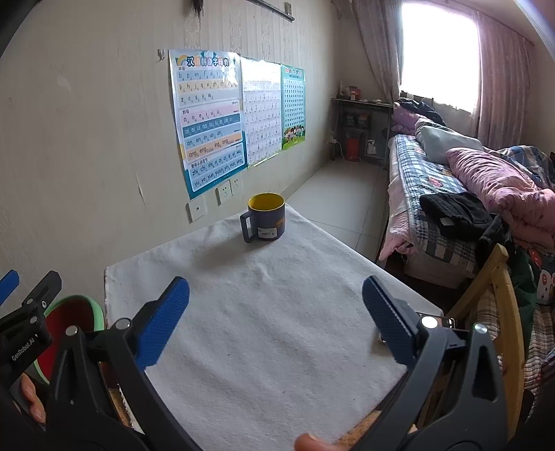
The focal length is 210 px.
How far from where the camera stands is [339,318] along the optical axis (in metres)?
0.32

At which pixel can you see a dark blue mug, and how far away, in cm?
(265, 216), 46.0 cm

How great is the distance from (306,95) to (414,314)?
68.09 inches

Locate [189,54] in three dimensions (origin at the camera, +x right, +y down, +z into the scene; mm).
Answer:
(-315, -589, 548)

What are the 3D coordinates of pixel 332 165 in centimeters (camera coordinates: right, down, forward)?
(59.5, -56.8, 219.6)

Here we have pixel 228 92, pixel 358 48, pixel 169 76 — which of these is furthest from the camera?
pixel 358 48

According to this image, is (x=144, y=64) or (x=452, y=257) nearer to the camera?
(x=452, y=257)

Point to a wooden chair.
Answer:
(500, 312)

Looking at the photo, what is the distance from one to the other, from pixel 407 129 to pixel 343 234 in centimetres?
138.7

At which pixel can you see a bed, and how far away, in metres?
[426, 176], 0.717 metres

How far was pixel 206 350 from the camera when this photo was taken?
26.9 centimetres

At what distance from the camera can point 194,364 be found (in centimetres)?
24.7

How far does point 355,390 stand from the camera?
0.21m

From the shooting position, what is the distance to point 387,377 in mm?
215

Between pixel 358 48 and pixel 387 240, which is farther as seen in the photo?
pixel 358 48

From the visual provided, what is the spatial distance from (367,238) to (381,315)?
1.21 metres

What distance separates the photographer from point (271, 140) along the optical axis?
1.22m

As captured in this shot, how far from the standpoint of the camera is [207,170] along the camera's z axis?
839 mm

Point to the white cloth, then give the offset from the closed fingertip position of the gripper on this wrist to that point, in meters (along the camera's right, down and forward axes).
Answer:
[260,295], offset (-0.030, 0.102, 0.238)

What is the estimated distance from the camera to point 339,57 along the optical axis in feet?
6.30

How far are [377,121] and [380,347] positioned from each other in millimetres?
2488
